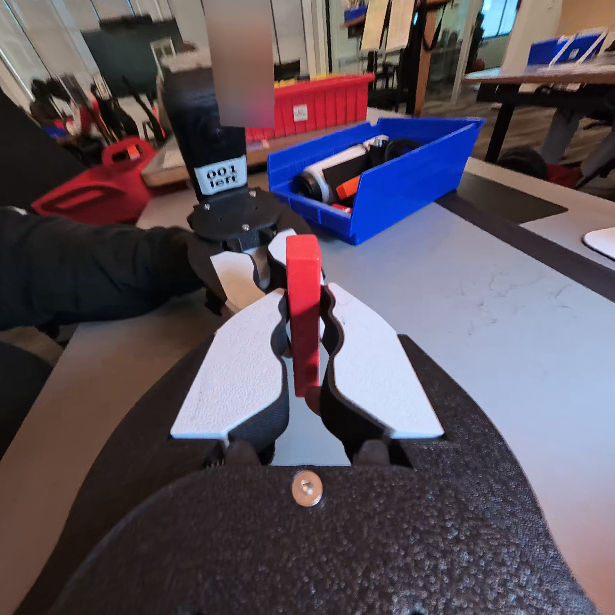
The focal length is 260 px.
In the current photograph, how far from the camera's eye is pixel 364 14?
2797 mm

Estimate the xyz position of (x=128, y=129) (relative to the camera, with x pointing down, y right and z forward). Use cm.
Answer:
(-234.5, -235.3, 340.0)

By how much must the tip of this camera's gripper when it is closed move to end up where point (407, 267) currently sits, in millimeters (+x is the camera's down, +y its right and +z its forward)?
(-42, 127, 182)

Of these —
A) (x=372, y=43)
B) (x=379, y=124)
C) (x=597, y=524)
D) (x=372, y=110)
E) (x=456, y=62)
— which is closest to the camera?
(x=597, y=524)

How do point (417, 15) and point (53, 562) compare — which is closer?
point (53, 562)

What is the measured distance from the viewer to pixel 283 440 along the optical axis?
7.61 inches

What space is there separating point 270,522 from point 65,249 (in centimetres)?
36.4

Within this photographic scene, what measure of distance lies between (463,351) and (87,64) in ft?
24.009

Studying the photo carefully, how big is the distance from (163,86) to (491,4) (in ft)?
21.573

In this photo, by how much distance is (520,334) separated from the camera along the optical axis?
9.19 inches

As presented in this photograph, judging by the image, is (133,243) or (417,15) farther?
(417,15)

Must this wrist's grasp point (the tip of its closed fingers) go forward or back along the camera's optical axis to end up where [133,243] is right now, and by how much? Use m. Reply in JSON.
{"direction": "forward", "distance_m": 0.152}

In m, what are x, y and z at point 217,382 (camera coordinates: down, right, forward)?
(0.022, -0.027, 0.076)

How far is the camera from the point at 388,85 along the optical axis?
3.285 meters

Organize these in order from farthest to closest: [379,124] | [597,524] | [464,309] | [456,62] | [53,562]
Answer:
[456,62] > [379,124] > [464,309] > [597,524] > [53,562]

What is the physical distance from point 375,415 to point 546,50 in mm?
2616

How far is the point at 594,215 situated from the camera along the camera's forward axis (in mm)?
355

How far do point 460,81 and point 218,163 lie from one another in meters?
6.315

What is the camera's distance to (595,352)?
0.695ft

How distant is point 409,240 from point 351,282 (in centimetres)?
12.4

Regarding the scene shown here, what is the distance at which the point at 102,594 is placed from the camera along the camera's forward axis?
38 mm

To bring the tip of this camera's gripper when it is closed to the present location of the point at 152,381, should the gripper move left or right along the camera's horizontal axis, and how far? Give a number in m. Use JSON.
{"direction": "left", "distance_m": 0.149}

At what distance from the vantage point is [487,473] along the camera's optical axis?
5.5 cm

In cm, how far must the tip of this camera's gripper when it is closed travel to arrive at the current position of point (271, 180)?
37.6

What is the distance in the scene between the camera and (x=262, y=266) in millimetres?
215

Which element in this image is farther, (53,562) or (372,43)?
(372,43)

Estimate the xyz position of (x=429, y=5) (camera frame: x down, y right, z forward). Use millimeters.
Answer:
(-2667, 1075, 2282)
